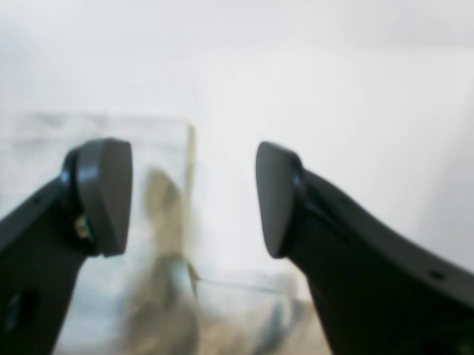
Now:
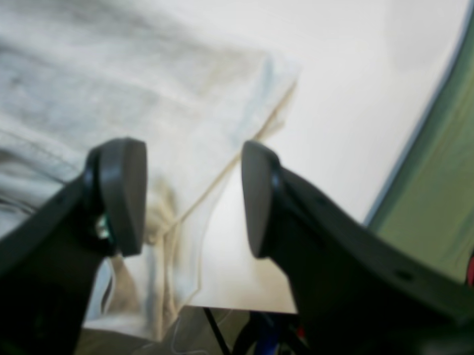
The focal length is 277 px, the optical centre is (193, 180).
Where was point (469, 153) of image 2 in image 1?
out of view
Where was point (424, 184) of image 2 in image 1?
out of view
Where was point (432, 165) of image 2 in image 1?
out of view
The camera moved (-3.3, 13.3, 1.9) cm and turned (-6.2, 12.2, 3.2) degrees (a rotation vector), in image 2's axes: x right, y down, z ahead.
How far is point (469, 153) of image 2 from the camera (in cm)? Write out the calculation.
Same point in image 1: out of view, so can't triangulate
Depth ≈ 26.2 cm
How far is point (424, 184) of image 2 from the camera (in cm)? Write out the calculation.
Same point in image 1: out of view, so can't triangulate
Depth ≈ 25.3 cm
